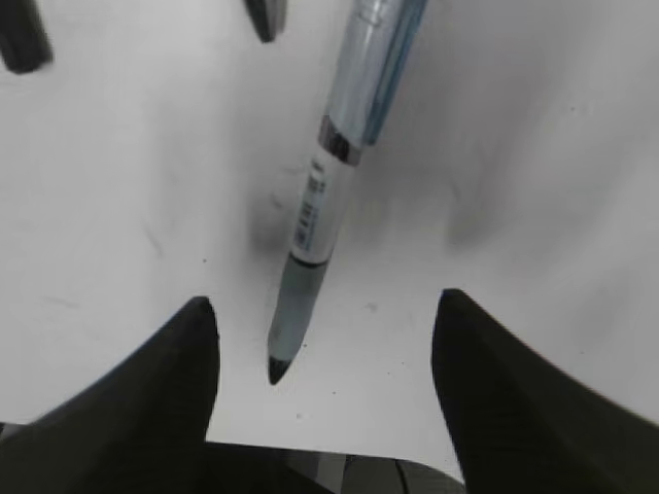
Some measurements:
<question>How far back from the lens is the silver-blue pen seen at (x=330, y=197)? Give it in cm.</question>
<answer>12.7 centimetres</answer>
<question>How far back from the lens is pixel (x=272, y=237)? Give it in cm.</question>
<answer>14.4 centimetres</answer>
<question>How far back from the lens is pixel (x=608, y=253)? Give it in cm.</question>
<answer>14.8 centimetres</answer>
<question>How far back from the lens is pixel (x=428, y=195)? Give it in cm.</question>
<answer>13.7 centimetres</answer>
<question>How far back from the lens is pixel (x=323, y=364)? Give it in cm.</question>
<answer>17.3 centimetres</answer>
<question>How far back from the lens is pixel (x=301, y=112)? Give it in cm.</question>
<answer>12.4 centimetres</answer>
